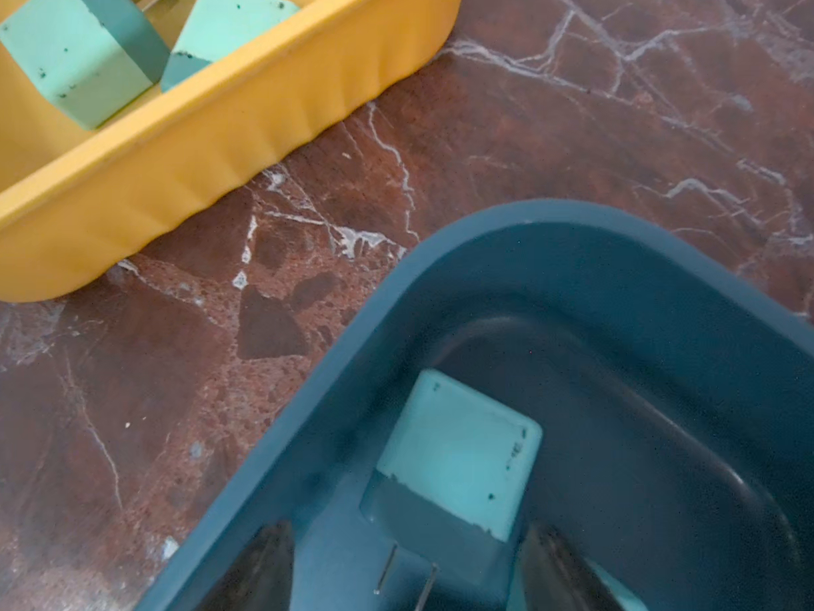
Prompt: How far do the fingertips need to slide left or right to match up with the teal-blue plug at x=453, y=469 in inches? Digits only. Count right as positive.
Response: +0.5

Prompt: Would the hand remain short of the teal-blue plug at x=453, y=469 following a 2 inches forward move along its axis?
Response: No.

